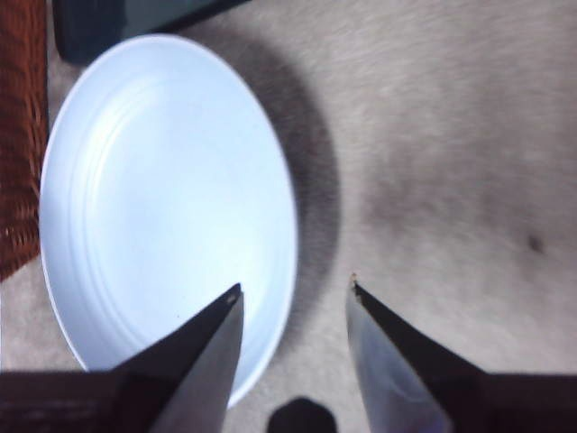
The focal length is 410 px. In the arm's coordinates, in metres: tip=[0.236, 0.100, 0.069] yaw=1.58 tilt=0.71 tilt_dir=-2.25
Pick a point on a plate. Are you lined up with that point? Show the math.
Plate: pixel (167, 198)
Where the gripper would land if lowered straight down: (376, 291)
Error right in the picture ≈ -0.128 m
Error up in the picture ≈ 0.044 m
Picture right, in the arm's axes = (cos(yaw), sin(yaw)) = (cos(1.58), sin(1.58)) = (-0.009, 1.000)
Picture up, in the arm's axes = (-sin(yaw), cos(yaw)) = (-1.000, -0.009)
Move = error right × picture right + error up × picture up = -0.128 × (-0.009, 1.000) + 0.044 × (-1.000, -0.009) = (-0.043, -0.128) m
Target = tip + move = (0.236, 0.100) + (-0.043, -0.128) = (0.193, -0.028) m
Length of the move = √((-0.043)² + (-0.128)²) = 0.135 m
Lined up (within 0.02 m)? 0.135 ≥ 0.02, so no
